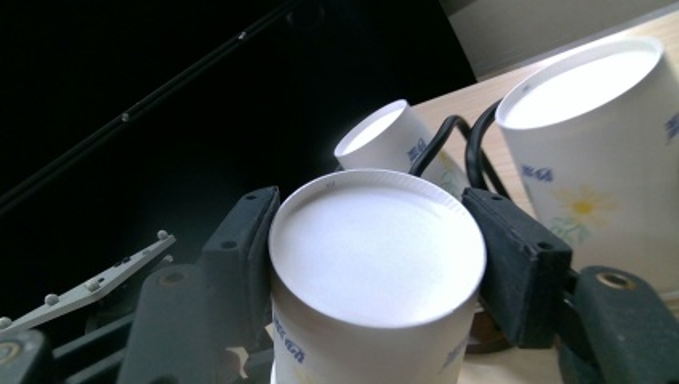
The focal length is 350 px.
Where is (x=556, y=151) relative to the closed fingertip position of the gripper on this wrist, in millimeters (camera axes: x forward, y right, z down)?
(7, 66, -20)

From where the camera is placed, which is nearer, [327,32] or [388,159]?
[388,159]

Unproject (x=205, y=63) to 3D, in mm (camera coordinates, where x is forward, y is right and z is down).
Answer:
(1139, -437, -422)

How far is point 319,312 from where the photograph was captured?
0.225 feet

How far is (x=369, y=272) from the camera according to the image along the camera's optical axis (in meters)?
0.078

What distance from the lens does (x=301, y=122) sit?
1.306 meters

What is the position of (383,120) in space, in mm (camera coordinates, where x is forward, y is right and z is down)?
(203, 26, -41)

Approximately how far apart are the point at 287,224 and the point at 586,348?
0.067m

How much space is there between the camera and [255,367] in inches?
5.94

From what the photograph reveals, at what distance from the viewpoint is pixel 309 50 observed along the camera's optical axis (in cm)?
132.9

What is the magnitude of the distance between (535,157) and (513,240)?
67 mm

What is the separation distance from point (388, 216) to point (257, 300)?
0.039m

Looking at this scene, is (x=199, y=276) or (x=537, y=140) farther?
(x=537, y=140)

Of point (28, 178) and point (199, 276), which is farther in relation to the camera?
point (28, 178)

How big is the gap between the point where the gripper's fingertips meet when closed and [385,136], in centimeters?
8.3

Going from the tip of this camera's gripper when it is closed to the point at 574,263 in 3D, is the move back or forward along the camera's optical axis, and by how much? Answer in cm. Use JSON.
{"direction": "forward", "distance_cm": 2.8}

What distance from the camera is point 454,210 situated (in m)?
0.092

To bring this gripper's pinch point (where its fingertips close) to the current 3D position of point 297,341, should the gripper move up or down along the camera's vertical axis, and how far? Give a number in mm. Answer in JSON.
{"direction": "down", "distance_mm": 27}

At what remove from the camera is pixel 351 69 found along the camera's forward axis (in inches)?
54.73

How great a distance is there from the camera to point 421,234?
0.087 m

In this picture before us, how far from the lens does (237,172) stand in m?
1.187

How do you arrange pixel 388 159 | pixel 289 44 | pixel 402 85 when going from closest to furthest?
1. pixel 388 159
2. pixel 289 44
3. pixel 402 85

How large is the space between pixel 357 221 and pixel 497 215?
0.034m

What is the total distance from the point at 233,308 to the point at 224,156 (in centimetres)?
116.5

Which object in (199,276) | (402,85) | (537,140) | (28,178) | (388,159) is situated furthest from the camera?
(402,85)

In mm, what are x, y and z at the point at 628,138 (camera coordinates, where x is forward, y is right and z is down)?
(108, 91, -17)

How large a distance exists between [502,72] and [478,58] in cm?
12.9
